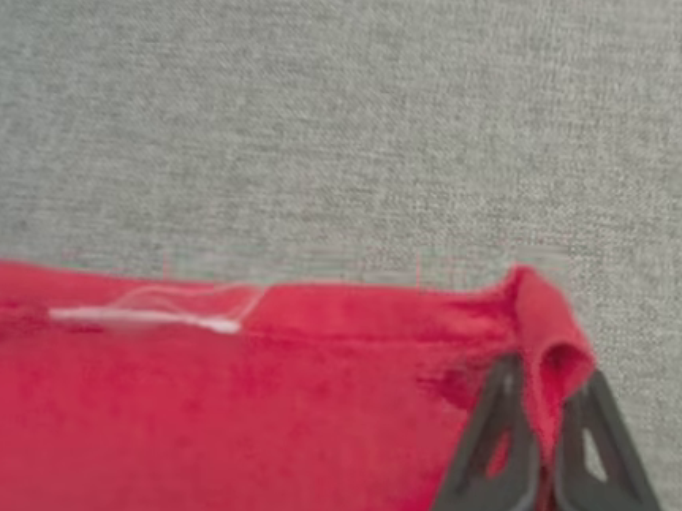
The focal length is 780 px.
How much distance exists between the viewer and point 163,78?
0.601 ft

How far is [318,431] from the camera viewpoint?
0.444 feet

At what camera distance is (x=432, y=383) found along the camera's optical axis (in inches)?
5.30

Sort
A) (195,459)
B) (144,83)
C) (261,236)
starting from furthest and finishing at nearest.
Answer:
(144,83) > (261,236) > (195,459)

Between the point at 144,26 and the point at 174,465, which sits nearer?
the point at 174,465

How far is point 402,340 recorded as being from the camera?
5.50 inches

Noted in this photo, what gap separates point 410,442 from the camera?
130 mm

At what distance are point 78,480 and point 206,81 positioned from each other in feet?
0.29

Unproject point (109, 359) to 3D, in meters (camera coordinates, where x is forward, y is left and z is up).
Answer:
(0.149, 0.040, -0.019)

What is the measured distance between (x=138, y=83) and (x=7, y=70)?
0.03m

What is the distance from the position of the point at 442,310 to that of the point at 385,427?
0.02 metres

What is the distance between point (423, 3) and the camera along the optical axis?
0.18 metres

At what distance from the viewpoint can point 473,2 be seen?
179mm

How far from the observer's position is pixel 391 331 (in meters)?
0.14

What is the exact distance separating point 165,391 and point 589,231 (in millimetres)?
85

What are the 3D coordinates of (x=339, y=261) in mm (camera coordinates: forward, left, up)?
(158, 0, -1)

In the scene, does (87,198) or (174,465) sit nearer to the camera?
(174,465)

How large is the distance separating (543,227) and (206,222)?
0.07 m

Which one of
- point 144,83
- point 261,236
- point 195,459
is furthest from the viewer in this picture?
point 144,83

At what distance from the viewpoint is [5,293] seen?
156mm

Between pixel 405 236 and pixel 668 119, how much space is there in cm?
6.2

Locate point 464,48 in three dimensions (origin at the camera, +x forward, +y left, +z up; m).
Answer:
(0.174, -0.028, 0.046)

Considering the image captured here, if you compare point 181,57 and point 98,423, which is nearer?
point 98,423
